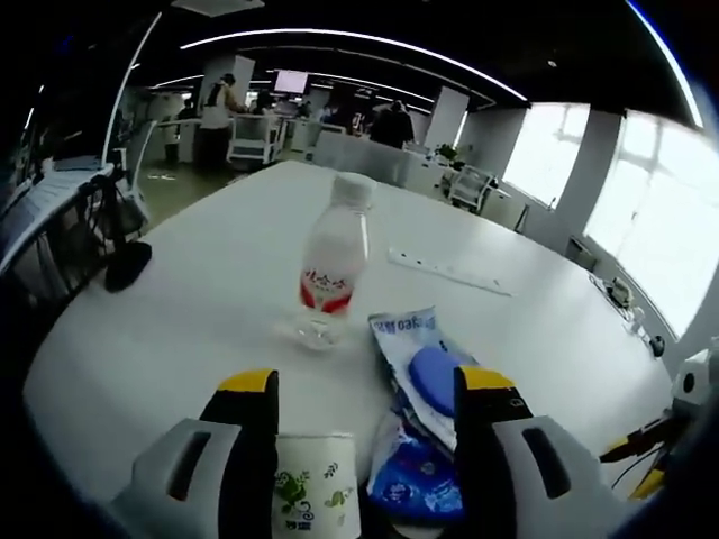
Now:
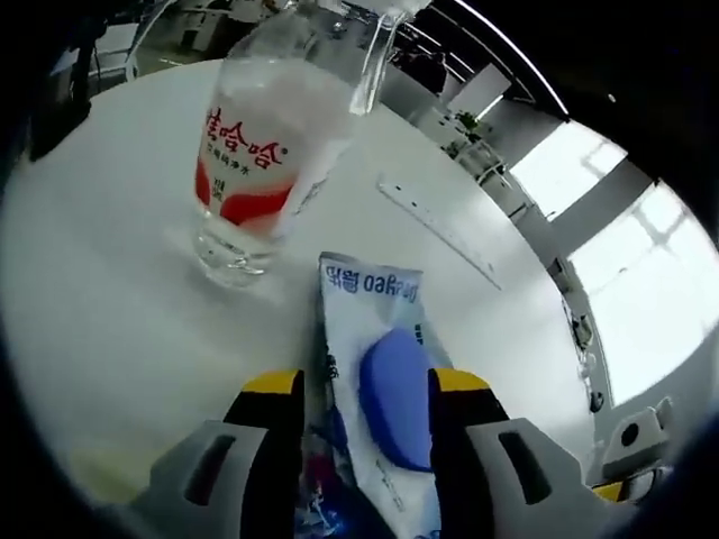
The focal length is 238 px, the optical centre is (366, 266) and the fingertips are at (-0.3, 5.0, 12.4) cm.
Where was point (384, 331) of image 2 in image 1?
[419, 349]
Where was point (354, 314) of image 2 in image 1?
[398, 344]
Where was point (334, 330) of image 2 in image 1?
[389, 354]
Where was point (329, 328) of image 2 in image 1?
[386, 354]
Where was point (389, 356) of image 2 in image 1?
[424, 360]
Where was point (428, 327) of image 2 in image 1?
[449, 340]
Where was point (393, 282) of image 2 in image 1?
[416, 320]
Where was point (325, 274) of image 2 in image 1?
[374, 328]
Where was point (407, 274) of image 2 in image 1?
[424, 312]
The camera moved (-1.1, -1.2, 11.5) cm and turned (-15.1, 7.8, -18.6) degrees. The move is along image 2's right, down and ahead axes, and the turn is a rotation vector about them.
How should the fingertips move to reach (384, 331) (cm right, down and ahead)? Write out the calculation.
In image 1: (419, 349)
Lens distortion: too large to triangulate
Depth ≈ 16.2 cm
Right of the camera ≈ 1.3 cm
Down from the camera ≈ 4.6 cm
Offset = (right, down, depth) - fingertips = (1.3, 4.6, 16.2) - (-0.3, 5.0, 12.4) = (1.6, -0.4, 3.8) cm
Is that point where the fingertips would close? no
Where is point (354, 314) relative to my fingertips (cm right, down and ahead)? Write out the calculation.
In image 1: (398, 344)
Lens distortion: too large to triangulate
Depth ≈ 15.5 cm
Right of the camera = (x - centre x) · depth / focal length = (354 - 366) · 15.5 / 238 = -0.8 cm
Down from the camera = (y - centre y) · depth / focal length = (314 - 266) · 15.5 / 238 = 3.1 cm
Offset = (right, down, depth) - fingertips = (-0.8, 3.1, 15.5) - (-0.3, 5.0, 12.4) = (-0.5, -1.9, 3.1) cm
Is that point where the fingertips would close? no
